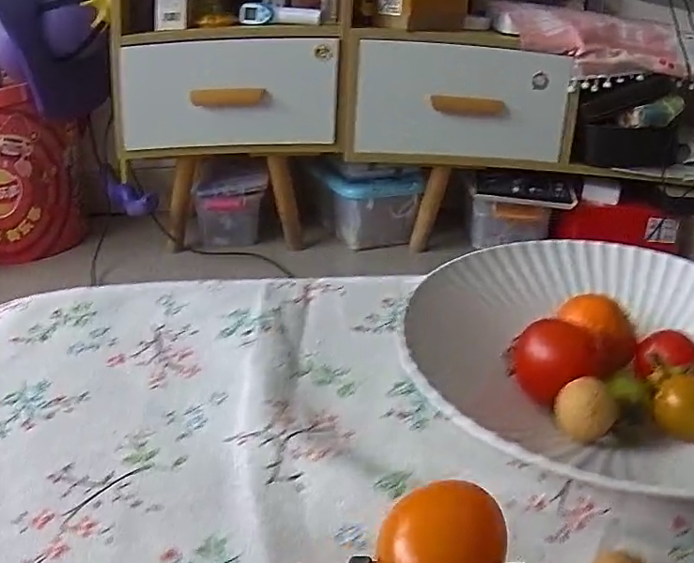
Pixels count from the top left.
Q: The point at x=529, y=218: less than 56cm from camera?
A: no
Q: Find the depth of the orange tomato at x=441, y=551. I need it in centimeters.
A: 13.7cm
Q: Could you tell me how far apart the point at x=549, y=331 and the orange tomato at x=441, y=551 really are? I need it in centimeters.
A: 17.3cm
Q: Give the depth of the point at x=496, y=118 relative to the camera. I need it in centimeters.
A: 116.3cm
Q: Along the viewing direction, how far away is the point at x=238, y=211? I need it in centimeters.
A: 126.7cm
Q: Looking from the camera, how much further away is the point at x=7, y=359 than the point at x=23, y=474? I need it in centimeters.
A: 8.1cm
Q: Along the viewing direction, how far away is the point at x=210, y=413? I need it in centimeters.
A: 31.4cm
